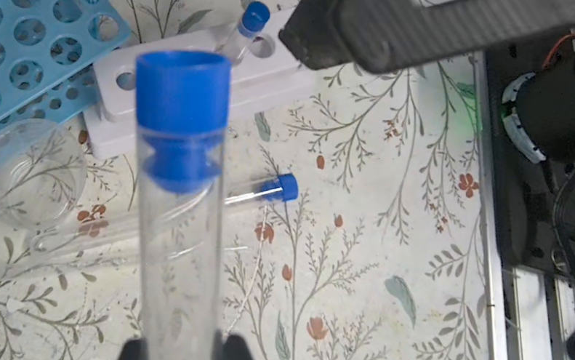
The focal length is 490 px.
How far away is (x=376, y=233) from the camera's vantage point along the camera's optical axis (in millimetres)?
342

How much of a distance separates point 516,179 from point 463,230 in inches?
2.09

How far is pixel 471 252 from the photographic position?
363 millimetres

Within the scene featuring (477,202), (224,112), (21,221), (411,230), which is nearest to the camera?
(224,112)

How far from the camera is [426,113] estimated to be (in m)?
0.38

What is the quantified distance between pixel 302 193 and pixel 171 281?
9.54 inches

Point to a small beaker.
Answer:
(34, 172)

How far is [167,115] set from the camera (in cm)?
7.1

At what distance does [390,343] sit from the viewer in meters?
0.33

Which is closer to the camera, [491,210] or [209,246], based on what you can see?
[209,246]

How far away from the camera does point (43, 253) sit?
0.26m

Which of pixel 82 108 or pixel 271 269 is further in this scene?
pixel 271 269

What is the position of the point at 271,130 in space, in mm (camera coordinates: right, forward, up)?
(-13, 333, 32)

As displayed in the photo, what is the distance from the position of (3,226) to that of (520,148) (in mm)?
345

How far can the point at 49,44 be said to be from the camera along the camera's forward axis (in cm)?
23.0

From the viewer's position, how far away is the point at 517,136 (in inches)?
15.06

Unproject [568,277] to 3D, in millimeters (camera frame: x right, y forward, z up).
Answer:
(172, 374, -52)

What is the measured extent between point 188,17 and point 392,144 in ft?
0.54

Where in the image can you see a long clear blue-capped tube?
[178, 225]
